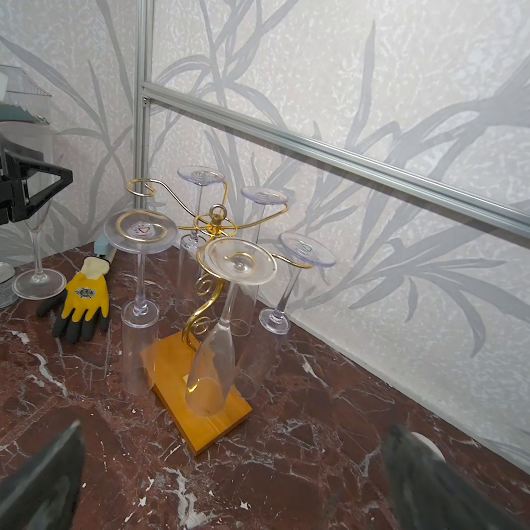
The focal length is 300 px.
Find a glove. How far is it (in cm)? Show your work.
Location: (86, 310)
Edge pixels: (55, 336), (106, 284)
Span in the image = sqrt((106 - 55)**2 + (336 - 284)**2) = 73 px
Physical span ~ 15.2 cm
Depth = focal length * physical span / span in the image = 300 * 15.2 / 73 = 62.5 cm
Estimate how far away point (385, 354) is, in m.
0.693
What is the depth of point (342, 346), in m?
0.750
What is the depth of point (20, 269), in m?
0.725
